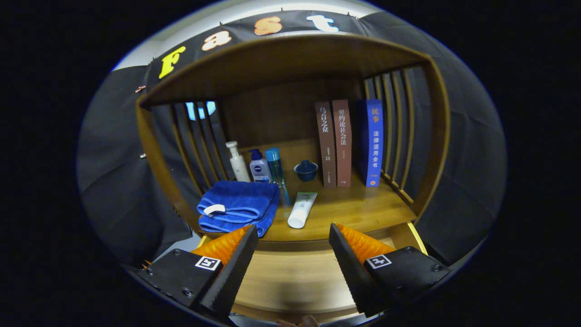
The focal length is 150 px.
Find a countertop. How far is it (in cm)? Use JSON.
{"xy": [358, 207], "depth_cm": 31.6}
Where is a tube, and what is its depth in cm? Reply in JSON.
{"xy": [302, 209], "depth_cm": 30.5}
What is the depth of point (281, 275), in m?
0.274
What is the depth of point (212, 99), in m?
0.414
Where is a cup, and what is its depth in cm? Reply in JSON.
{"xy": [306, 170], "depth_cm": 44.1}
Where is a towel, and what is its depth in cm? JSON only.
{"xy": [238, 207], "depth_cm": 29.2}
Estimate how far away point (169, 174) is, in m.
0.242
